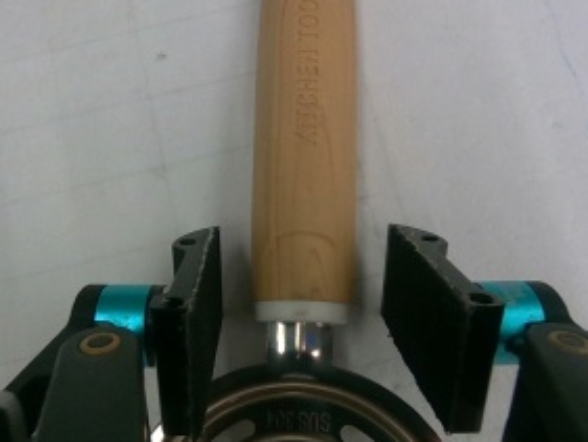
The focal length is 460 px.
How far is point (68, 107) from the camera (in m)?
0.12
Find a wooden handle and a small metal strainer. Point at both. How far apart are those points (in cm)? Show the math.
Wooden handle: pixel (304, 130), depth: about 9.8 cm
Small metal strainer: pixel (300, 440), depth: about 8.1 cm
Difference across the image: about 6.0 cm
Depth difference = 9.8 - 8.1 = 1.7 cm
Distance = sqrt(difference across the image^2 + depth difference^2) = sqrt(6.0^2 + 1.7^2) = 6.2 cm
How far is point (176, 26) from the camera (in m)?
0.12
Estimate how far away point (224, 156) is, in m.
0.12
